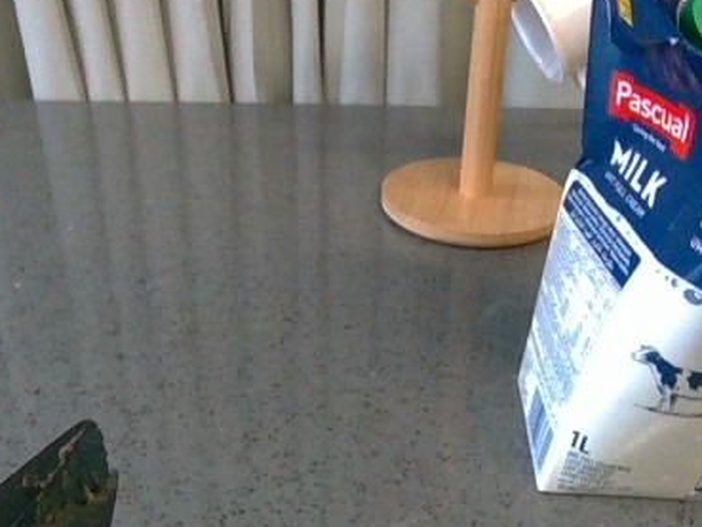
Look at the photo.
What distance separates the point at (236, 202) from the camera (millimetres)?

approximately 529 millimetres

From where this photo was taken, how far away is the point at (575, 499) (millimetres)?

approximately 296 millimetres

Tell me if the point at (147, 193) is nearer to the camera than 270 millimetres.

no

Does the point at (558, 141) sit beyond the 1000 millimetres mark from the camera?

no

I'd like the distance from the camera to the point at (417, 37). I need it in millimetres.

approximately 691 millimetres

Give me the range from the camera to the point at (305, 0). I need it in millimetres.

approximately 682 millimetres

